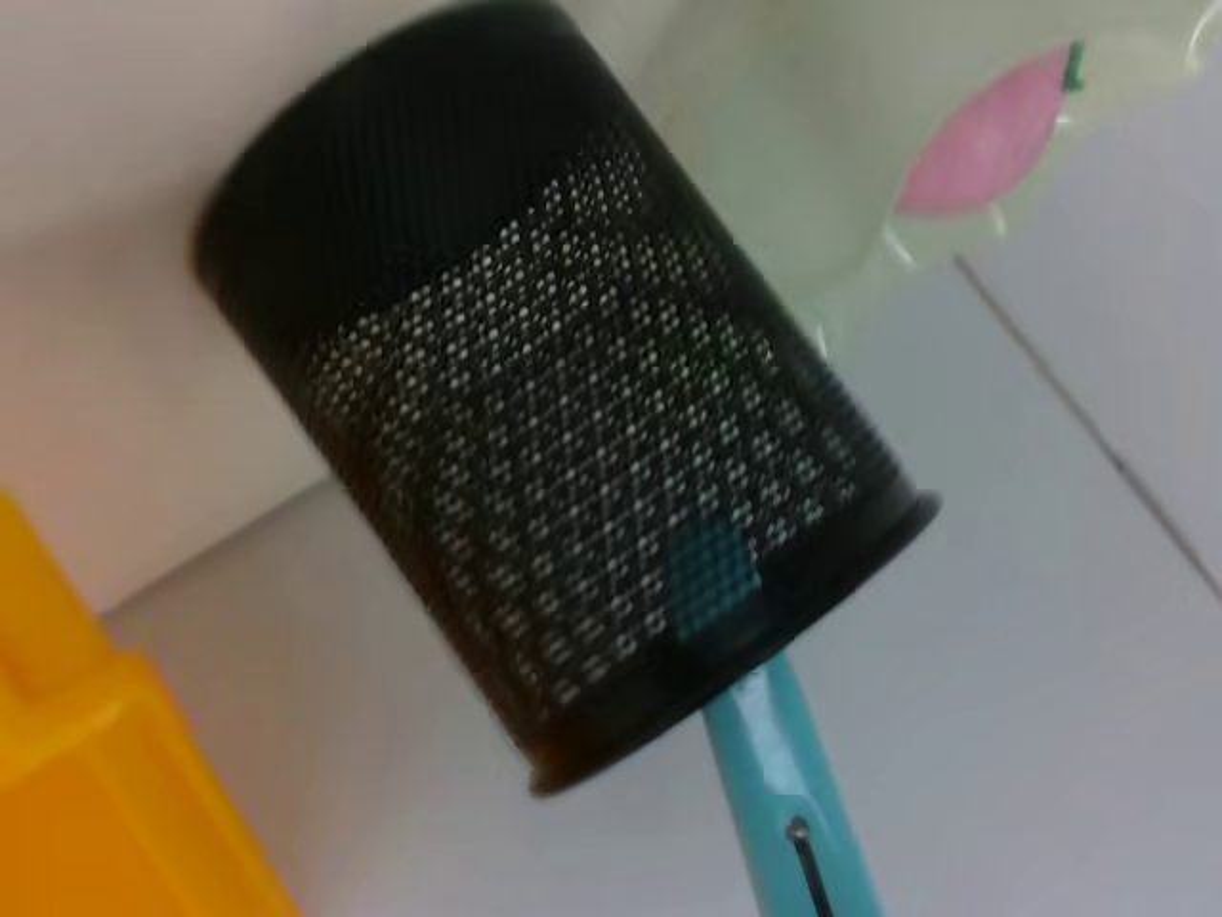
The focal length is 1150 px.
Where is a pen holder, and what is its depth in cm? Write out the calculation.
Position in the image: (573, 461)
Opposite edges: (322, 78), (751, 668)
Size in the image = sqrt((751 - 322)**2 + (668 - 78)**2) = 729 px
Real size ~ 10.3 cm
Distance from the camera = focal length * real size / size in the image = 1150 * 10.3 / 729 = 16.2 cm
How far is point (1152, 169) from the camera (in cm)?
47.8
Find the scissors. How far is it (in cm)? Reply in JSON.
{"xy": [778, 763], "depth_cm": 17.2}
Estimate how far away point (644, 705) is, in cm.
15.9
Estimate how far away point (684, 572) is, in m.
0.16
